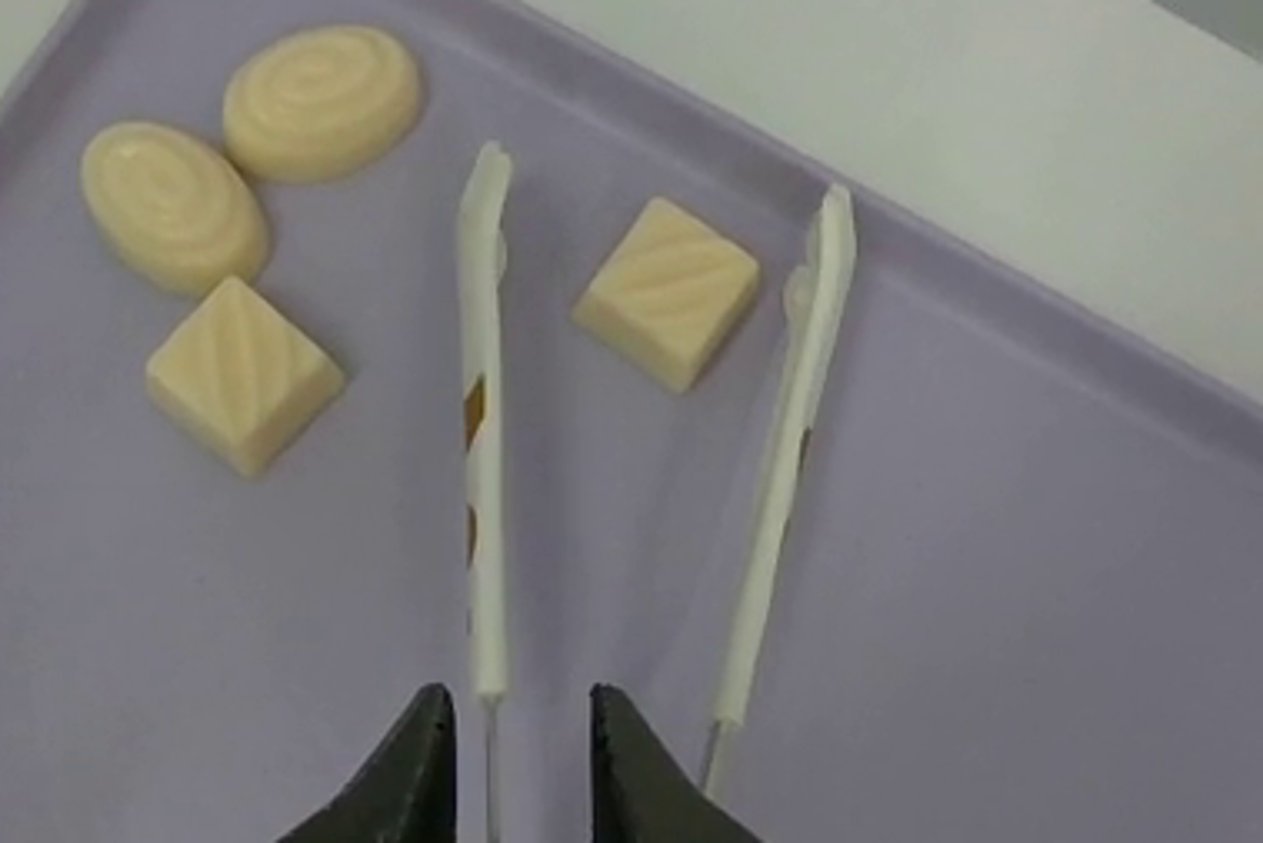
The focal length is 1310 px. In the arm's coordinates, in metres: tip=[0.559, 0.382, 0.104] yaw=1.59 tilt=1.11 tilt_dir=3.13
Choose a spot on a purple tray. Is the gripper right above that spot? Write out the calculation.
Purple tray: at (1131, 668)
Spot straight below the gripper: (502, 769)
Gap right in the image ≈ 0.113 m
Gap up in the image ≈ 0.017 m
Image right, in the arm's axes = (cos(yaw), sin(yaw)) = (cos(1.59), sin(1.59)) = (-0.019, 1.000)
Image up, in the arm's axes = (-sin(yaw), cos(yaw)) = (-1.000, -0.019)
Move = gap right × image right + gap up × image up = 0.113 × (-0.019, 1.000) + 0.017 × (-1.000, -0.019) = (-0.019, 0.113) m
New position = tip + move = (0.559, 0.382) + (-0.019, 0.113) = (0.540, 0.495) m
Length of the move = √((-0.019)² + 0.113²) = 0.115 m
Lined up (within 0.02 m)? 0.115 ≥ 0.02, so no
